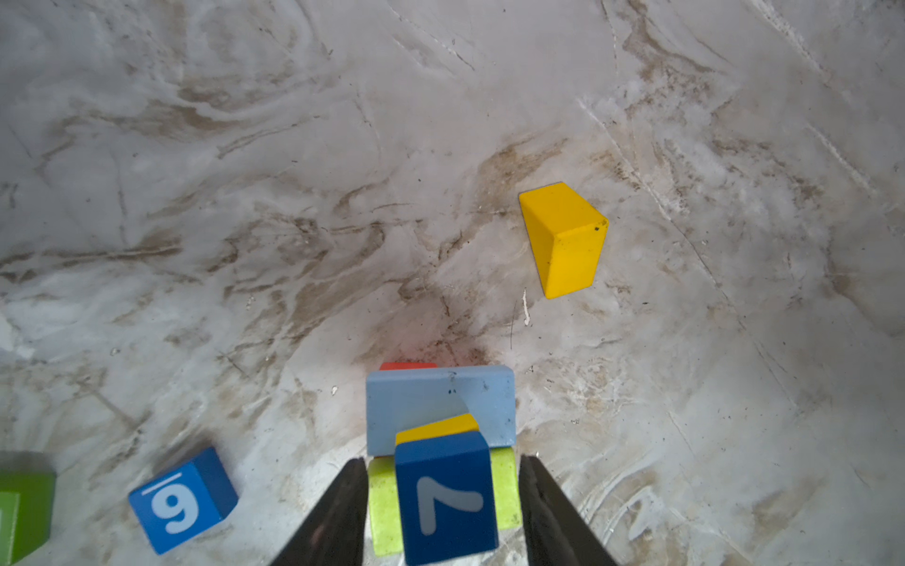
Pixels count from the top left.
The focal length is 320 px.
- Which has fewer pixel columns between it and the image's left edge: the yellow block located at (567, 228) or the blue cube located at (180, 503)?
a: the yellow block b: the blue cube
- b
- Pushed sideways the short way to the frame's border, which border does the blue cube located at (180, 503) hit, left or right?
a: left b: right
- a
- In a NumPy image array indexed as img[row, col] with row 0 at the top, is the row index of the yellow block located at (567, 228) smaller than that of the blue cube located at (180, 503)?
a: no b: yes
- b
